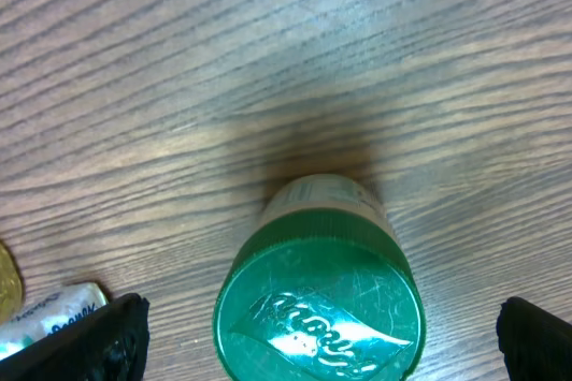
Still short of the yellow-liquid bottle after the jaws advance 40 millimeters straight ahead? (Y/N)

Y

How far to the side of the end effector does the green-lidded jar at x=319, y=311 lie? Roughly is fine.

Left by 3 millimeters

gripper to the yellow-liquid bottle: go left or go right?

Left

